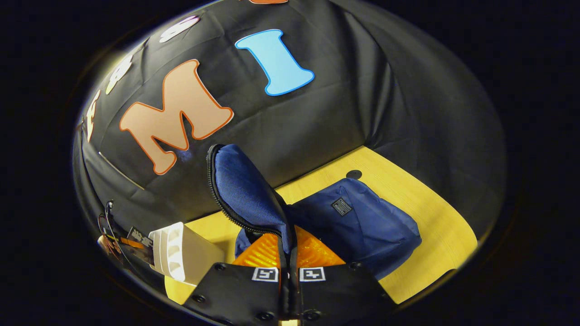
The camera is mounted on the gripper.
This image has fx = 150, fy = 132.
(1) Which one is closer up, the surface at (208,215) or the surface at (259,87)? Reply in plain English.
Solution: In the comparison between the surface at (208,215) and the surface at (259,87), the closer to the camera is the surface at (259,87).
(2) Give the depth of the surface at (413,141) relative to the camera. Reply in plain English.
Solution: The surface at (413,141) is at a depth of 41.5 cm.
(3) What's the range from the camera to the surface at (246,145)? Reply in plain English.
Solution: The picture puts the surface at (246,145) at a depth of 41.4 cm.
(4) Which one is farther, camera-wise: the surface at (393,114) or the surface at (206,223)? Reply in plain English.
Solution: Comparing the surface at (206,223) and the surface at (393,114), the more distant object is the surface at (206,223).
